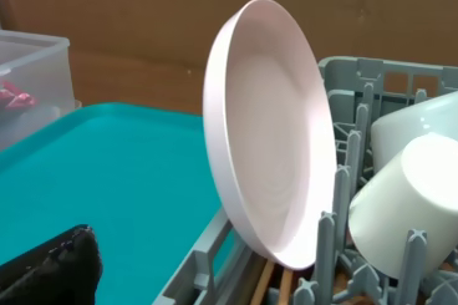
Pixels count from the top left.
> the white cup seen at column 427, row 193 less than 320 millimetres from the end effector fingertips
Yes.
> the wooden chopstick seen at column 259, row 294 less than 400 millimetres from the end effector fingertips
Yes.
> the dish rack seen at column 203, row 296 less than 90 millimetres from the end effector fingertips
No.
> the pink plate seen at column 270, row 140 less than 100 millimetres from the end effector fingertips
No.
